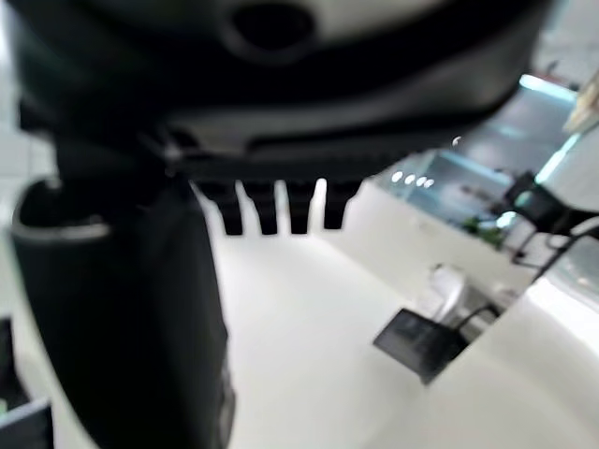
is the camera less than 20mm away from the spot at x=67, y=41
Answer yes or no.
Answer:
No
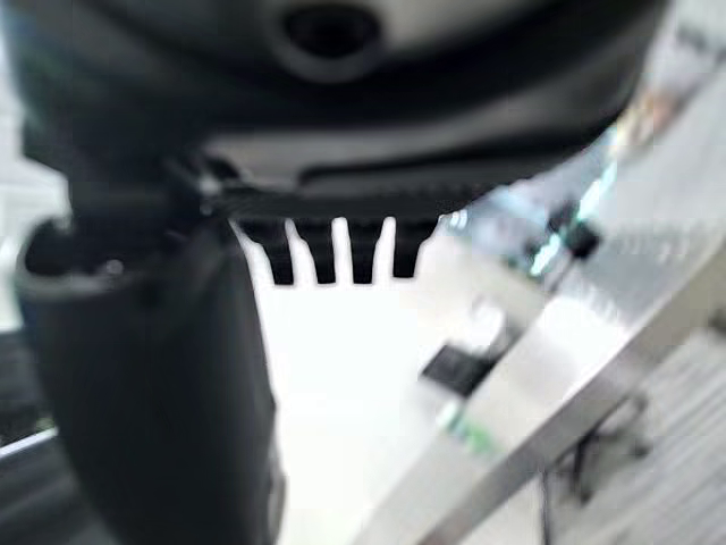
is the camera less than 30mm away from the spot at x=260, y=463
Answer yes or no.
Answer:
No
